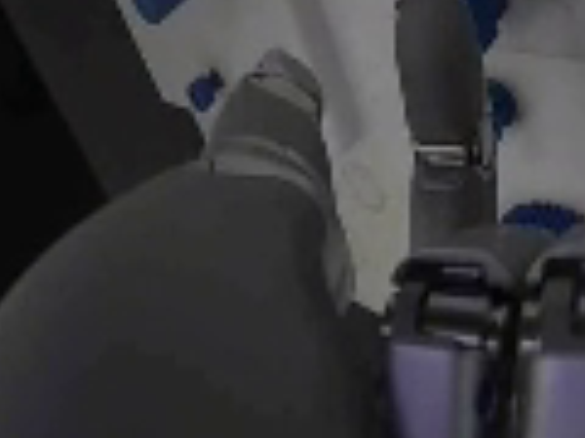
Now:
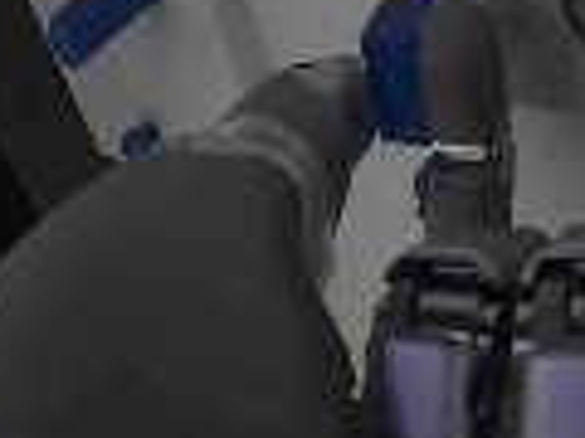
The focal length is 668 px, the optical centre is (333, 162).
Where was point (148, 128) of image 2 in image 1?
[213, 77]
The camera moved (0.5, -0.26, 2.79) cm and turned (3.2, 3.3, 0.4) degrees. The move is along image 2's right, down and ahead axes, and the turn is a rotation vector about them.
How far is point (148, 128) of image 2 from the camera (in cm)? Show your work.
Match in image 1: (213, 77)
Lens distortion: too large to triangulate
Depth by eye ~ 27.7 cm
